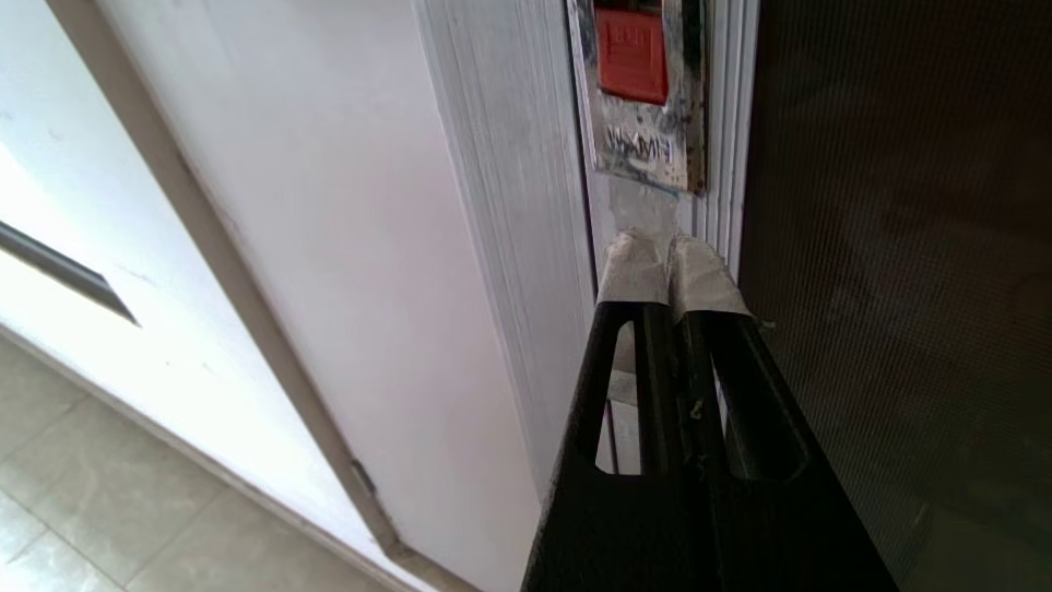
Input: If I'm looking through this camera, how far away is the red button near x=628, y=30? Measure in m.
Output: 0.132
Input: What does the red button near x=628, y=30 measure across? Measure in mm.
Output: 13
